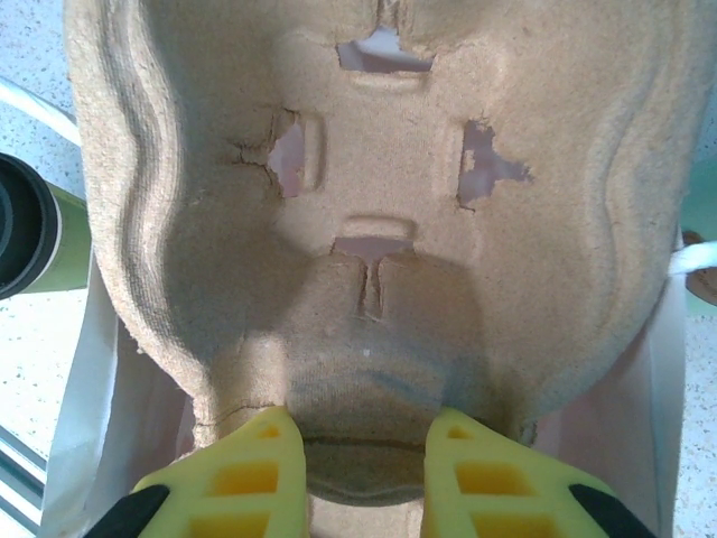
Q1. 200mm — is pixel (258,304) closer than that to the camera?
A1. yes

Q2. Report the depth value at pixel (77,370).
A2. about 142mm

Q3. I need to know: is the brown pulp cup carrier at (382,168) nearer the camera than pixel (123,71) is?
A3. no

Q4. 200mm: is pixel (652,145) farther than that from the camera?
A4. no

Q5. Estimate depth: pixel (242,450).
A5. about 74mm

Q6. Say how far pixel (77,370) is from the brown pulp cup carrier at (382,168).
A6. about 117mm

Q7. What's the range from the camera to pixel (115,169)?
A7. about 74mm

